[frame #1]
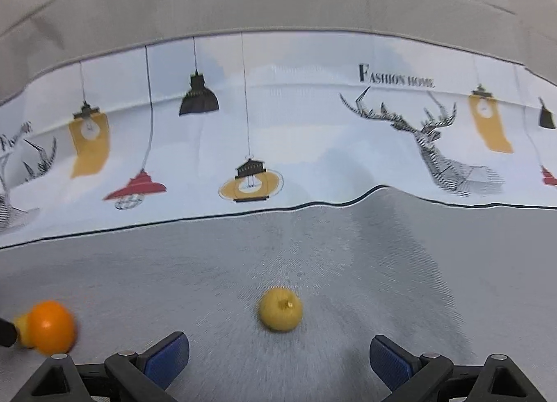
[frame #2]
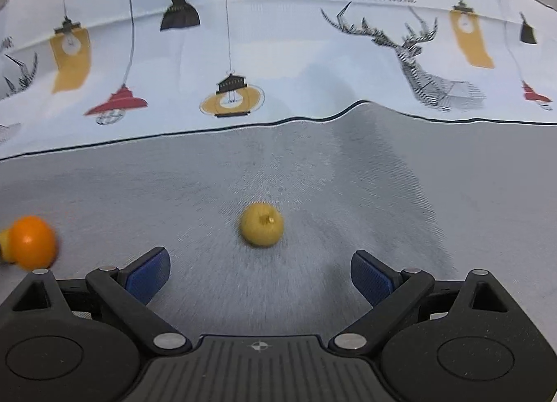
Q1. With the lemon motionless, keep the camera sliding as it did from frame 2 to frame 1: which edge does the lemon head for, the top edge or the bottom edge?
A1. the bottom edge

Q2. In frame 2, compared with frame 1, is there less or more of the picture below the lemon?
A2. more

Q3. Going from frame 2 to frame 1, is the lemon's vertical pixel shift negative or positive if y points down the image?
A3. positive

